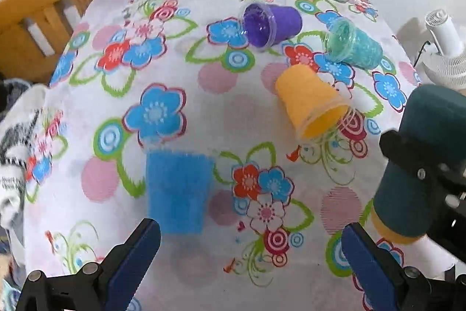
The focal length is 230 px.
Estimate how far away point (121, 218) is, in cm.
21.9
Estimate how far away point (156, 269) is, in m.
0.206
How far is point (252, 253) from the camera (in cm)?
22.5
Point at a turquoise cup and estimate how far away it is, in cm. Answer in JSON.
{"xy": [352, 45], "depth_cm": 27.8}
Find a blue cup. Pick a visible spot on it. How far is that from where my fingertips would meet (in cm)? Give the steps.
Where the fingertips would meet: pixel (248, 215), depth ≈ 13.1 cm
Blue cup: pixel (178, 191), depth ≈ 18.2 cm
Ahead = object depth − fingertip depth = 18.2 − 13.1 = 5.1 cm
Right of the fingertips ≈ -5.9 cm
Down from the fingertips ≈ -0.5 cm
Distance = √(ahead² + right² + down²) = √(5.1² + (-5.9)² + (-0.5)²) = 7.8 cm
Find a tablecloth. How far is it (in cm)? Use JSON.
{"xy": [210, 106], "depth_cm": 27.8}
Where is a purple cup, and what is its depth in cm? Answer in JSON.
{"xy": [272, 24], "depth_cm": 26.5}
